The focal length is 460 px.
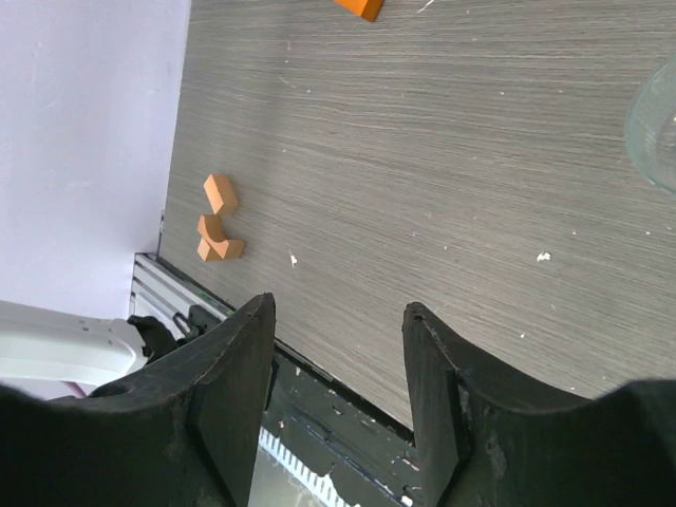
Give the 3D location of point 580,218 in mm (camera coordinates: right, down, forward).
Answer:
(171, -25, 318)

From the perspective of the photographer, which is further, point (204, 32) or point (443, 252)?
point (204, 32)

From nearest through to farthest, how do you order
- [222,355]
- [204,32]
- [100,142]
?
[222,355], [204,32], [100,142]

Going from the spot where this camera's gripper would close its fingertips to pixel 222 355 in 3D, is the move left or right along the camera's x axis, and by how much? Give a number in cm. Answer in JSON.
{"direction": "left", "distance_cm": 2.3}

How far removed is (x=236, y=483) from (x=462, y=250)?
1.041 ft

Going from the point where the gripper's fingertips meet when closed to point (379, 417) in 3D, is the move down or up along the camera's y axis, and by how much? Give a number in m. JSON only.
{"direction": "down", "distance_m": 0.145}

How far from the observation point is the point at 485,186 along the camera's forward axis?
1.202 ft

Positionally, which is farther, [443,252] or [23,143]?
[23,143]

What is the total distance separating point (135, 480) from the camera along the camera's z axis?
5.7cm

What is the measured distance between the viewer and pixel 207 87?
644 mm

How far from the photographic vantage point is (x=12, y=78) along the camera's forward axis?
0.61 metres

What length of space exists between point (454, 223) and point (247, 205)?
0.970ft

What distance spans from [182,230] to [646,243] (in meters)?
0.60

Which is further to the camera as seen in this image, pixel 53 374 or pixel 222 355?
pixel 53 374

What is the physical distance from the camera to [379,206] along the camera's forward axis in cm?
44.1

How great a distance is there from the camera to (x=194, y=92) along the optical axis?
26.30 inches

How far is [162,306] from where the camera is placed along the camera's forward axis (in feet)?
2.46

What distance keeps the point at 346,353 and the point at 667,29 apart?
1.214 feet

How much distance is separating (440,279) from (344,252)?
11.5 cm

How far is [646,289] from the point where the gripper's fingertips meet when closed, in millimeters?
247

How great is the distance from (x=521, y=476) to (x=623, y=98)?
0.32 meters

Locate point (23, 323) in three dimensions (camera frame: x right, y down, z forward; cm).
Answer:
(-27.2, 6.1, 39.6)

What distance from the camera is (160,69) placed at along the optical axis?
745mm

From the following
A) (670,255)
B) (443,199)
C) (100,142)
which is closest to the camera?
(670,255)

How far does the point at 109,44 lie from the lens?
68.3 cm

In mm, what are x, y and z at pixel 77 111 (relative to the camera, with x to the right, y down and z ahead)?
(-387, -211, 682)

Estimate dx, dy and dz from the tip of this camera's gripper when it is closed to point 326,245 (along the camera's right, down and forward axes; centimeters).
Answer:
(-1.1, -2.6, 34.2)
